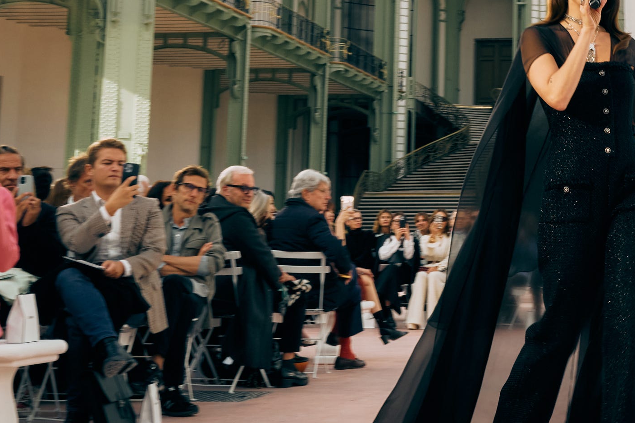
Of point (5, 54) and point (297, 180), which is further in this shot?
point (5, 54)

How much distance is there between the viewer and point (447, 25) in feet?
101

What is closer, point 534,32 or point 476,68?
point 534,32

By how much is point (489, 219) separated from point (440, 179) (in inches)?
811

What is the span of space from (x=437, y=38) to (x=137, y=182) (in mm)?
27349

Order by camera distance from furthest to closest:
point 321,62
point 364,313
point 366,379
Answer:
point 321,62
point 364,313
point 366,379

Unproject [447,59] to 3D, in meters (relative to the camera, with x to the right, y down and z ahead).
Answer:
(4.57, -5.36, 30.76)

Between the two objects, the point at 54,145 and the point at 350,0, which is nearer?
the point at 54,145

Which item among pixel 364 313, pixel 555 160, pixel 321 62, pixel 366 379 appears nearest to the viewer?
pixel 555 160

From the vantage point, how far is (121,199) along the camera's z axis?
14.1ft

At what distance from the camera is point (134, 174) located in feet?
14.7

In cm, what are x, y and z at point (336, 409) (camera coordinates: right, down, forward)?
(10, 103, 464)

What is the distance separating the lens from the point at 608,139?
7.82 ft

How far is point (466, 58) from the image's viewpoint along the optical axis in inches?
1226

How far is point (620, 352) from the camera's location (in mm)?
2300

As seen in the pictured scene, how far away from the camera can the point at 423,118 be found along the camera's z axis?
1124 inches

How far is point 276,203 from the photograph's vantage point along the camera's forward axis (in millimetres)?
23307

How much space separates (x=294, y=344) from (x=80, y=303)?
222 cm

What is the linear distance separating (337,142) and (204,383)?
21.9m

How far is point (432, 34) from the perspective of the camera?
30841 millimetres

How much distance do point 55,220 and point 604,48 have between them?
321 centimetres

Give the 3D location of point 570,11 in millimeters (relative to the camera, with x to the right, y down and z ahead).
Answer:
(750, -594, 2557)

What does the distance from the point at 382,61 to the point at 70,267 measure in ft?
68.2
